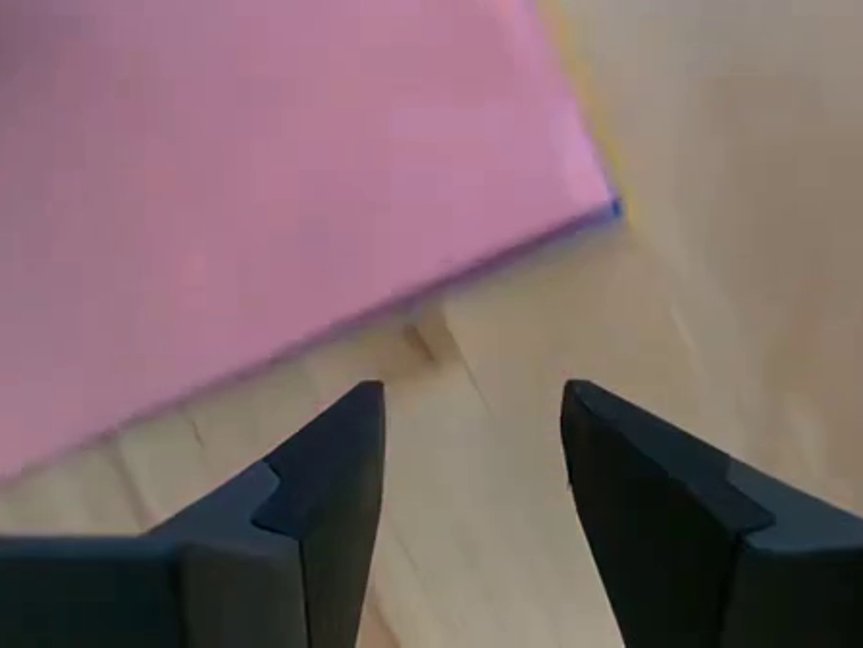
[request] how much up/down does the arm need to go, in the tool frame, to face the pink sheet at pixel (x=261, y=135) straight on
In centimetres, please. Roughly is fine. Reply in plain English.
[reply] 4 centimeters up in the tool frame.
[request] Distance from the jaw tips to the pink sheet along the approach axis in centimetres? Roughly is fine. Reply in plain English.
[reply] Something like 7 centimeters.
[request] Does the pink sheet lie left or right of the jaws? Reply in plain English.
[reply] For the pink sheet, it's left.
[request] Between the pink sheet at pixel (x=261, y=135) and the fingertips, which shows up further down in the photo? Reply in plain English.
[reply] In the photo, the fingertips appear further down.
